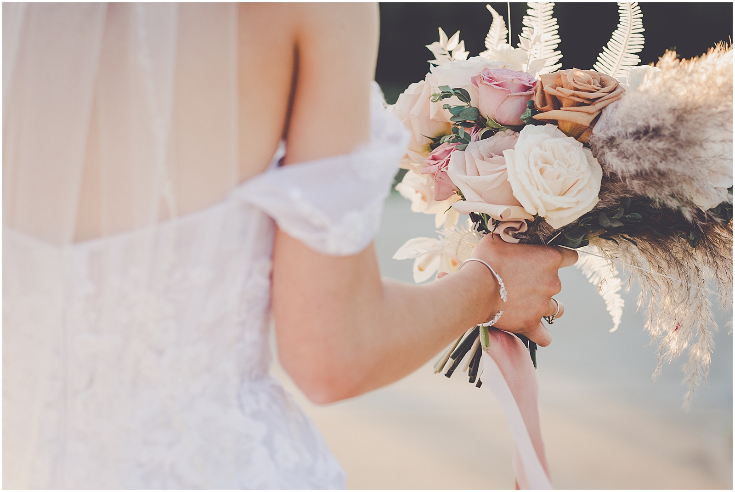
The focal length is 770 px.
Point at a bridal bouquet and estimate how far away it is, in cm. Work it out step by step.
Pixel: (577, 187)
Opposite edges: (489, 7), (687, 400)
Size in the image = √((687 − 489)² + (400 − 7)²) = 440 px
True size ≈ 39.9 cm
Distance = focal length × true size ÷ size in the image = 770 × 39.9 ÷ 440 = 69.8 cm
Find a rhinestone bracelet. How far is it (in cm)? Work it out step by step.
Pixel: (501, 291)
Opposite edges: (478, 258), (499, 320)
Size in the image = √((499 − 478)² + (320 − 258)²) = 65 px
True size ≈ 5.7 cm
Distance = focal length × true size ÷ size in the image = 770 × 5.7 ÷ 65 = 67.5 cm
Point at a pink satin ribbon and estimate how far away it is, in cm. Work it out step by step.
Pixel: (518, 406)
Opposite edges: (499, 330), (539, 488)
Size in the image = √((539 − 499)² + (488 − 330)²) = 163 px
True size ≈ 15.0 cm
Distance = focal length × true size ÷ size in the image = 770 × 15.0 ÷ 163 = 70.9 cm
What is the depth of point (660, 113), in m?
0.63
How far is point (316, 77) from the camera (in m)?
0.50
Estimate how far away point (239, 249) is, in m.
0.53
